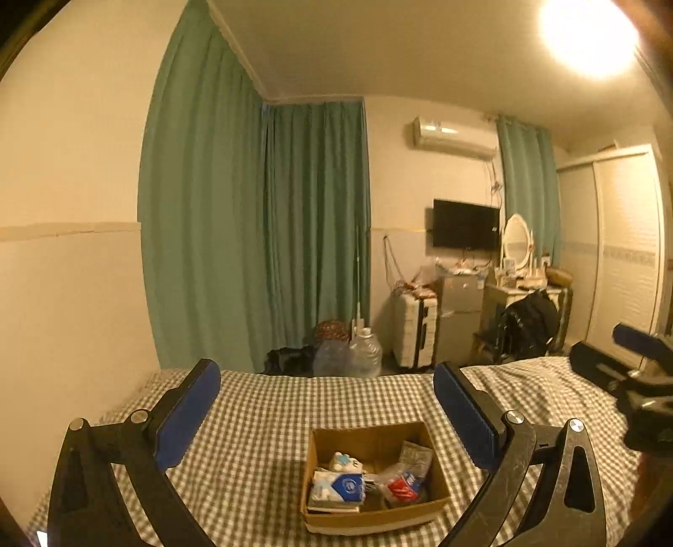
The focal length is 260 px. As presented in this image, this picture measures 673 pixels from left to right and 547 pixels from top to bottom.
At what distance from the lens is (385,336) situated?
226.7 cm

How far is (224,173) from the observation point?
4.186 feet

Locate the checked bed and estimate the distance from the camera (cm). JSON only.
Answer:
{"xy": [261, 425], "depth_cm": 52.5}

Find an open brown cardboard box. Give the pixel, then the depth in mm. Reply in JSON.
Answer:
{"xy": [374, 442], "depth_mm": 408}

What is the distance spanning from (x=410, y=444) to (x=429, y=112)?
2678mm

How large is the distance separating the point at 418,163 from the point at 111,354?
2.454 m

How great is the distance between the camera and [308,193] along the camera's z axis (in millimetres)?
2165

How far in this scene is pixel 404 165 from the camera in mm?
2059

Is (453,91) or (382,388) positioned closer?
(382,388)

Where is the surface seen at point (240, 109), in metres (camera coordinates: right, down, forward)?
(-0.608, -1.249, 1.420)

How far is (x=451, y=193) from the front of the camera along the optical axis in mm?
2043

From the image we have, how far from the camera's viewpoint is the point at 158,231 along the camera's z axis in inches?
29.76

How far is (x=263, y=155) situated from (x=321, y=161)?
1.704ft

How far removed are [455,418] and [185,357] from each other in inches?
42.38

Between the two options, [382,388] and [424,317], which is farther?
[424,317]

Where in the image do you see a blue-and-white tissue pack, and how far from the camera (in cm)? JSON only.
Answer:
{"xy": [339, 488], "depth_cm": 27.9}

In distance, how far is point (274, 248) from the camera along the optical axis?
2166mm

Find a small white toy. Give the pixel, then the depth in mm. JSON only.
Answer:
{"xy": [345, 462], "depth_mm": 374}

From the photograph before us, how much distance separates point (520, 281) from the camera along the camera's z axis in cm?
183.6

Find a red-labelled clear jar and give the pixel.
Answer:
(403, 485)

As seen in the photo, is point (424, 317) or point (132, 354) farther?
point (424, 317)

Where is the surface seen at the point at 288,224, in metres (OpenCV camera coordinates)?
(-0.339, -0.555, 2.189)
